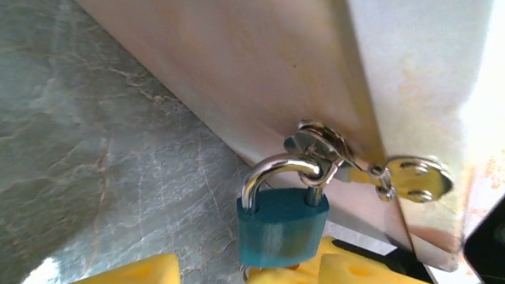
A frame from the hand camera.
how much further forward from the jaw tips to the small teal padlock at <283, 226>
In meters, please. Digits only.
0.008
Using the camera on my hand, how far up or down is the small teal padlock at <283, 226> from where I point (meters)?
up: 0.009
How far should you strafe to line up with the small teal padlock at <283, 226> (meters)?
right: 0.010
